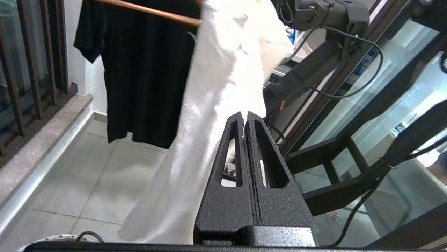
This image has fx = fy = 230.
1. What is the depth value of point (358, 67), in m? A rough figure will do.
About 1.33 m
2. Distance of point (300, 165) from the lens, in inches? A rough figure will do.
About 15 in
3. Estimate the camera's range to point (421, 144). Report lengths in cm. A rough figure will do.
About 24 cm
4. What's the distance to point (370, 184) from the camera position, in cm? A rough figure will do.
About 28 cm
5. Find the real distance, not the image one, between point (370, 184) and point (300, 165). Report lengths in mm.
About 109 mm
